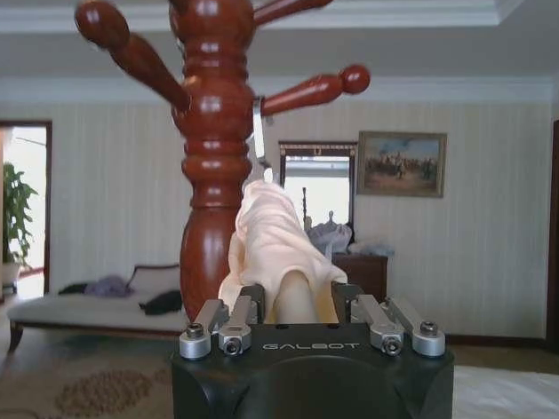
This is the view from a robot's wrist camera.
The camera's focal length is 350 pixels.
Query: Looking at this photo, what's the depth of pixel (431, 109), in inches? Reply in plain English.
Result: The distance from the camera to pixel (431, 109) is 130.5 in.
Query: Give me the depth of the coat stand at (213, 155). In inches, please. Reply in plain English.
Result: The coat stand at (213, 155) lies at roughly 13.4 in from the camera.
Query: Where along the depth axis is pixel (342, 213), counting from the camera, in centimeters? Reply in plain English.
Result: The z-distance from the camera to pixel (342, 213) is 332.8 cm.
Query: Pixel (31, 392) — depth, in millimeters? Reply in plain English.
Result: From where the picture was taken, pixel (31, 392) is about 2276 mm away.
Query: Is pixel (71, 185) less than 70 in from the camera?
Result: nope
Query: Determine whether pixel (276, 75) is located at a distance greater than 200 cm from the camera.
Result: yep
